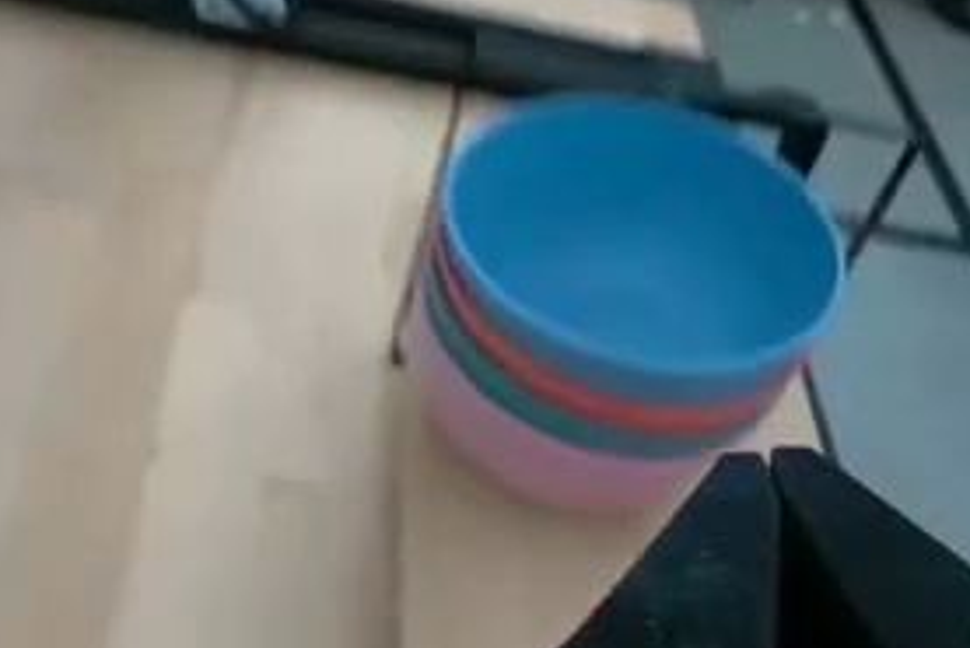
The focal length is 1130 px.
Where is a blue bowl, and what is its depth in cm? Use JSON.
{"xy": [639, 239], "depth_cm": 47.1}
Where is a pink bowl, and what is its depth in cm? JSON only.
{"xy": [579, 481], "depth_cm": 40.7}
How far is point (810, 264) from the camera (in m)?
0.428
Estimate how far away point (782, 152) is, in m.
0.791
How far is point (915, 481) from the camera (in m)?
1.863
